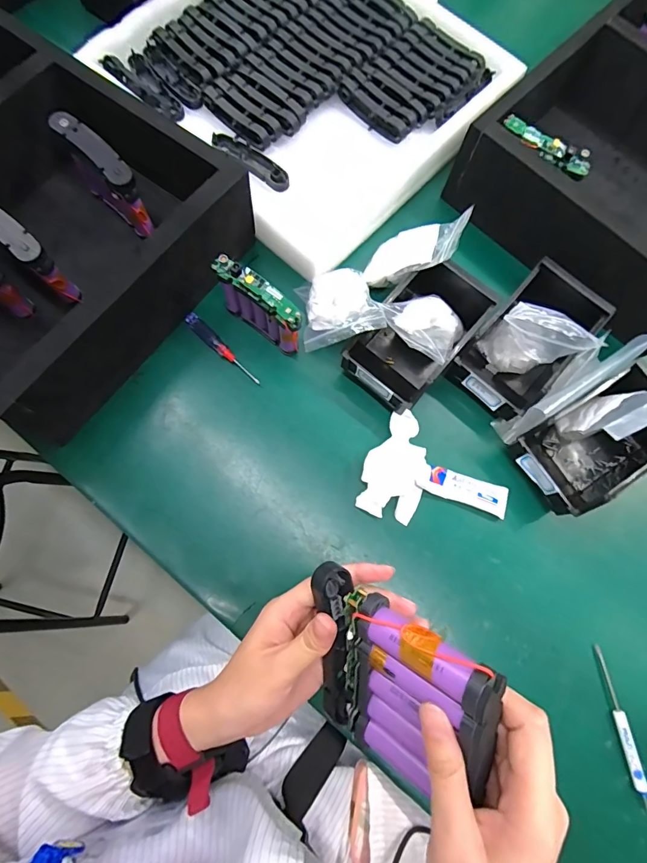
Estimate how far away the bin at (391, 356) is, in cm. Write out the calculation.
Edge pixels: (466, 273), (368, 393)
Physical span parallel to the image plane ≈ 18.9 cm
Span in pixels = √((466 − 368)² + (393 − 273)²) = 155 px
Focal length ≈ 420 px
Distance = focal length × physical span ÷ span in pixels = 420 × 18.9 ÷ 155 = 51.2 cm
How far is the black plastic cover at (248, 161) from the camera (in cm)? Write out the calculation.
Edge pixels: (213, 133), (287, 189)
Physical span parallel to the image plane ≈ 12.6 cm
Span in pixels = √((287 − 213)² + (189 − 133)²) = 93 px
Distance = focal length × physical span ÷ span in pixels = 420 × 12.6 ÷ 93 = 56.9 cm
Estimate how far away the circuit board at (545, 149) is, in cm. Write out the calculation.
Edge pixels: (502, 126), (590, 167)
Physical span parallel to the image plane ≈ 12.0 cm
Span in pixels = √((590 − 502)² + (167 − 126)²) = 97 px
Distance = focal length × physical span ÷ span in pixels = 420 × 12.0 ÷ 97 = 52.0 cm
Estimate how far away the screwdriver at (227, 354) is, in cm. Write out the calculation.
Edge pixels: (186, 315), (260, 385)
Physical span parallel to the image plane ≈ 12.6 cm
Span in pixels = √((260 − 186)² + (385 − 315)²) = 102 px
Distance = focal length × physical span ÷ span in pixels = 420 × 12.6 ÷ 102 = 51.9 cm
